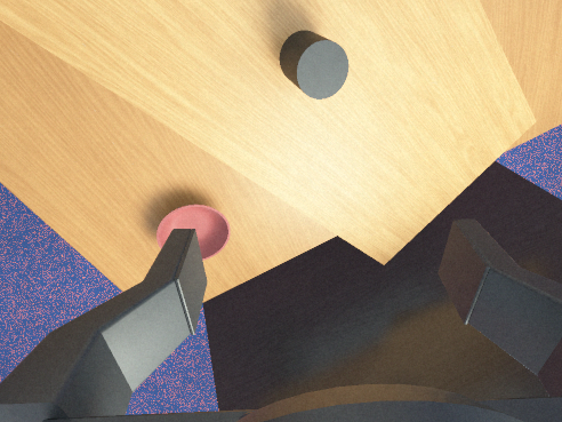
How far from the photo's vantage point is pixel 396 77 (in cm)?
46.4

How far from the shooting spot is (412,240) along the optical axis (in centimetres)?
80.3

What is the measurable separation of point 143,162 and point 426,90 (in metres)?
0.389

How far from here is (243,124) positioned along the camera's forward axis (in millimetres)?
441

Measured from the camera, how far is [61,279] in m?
1.221

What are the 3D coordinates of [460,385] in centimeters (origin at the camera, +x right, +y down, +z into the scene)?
(29.6, 28.8, 55.6)

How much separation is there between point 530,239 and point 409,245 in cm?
24.0

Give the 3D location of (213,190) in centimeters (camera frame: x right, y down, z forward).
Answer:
(-9.1, -2.7, 48.1)

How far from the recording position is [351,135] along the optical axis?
1.618 ft

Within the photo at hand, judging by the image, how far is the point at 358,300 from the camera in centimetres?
74.1

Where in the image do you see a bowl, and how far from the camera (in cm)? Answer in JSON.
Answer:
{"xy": [205, 225], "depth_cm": 50.4}

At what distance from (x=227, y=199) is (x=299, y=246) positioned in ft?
0.515

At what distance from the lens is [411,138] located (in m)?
0.526

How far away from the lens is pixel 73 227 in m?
0.454

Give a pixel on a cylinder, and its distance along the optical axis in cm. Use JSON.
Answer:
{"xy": [314, 64], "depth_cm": 36.1}
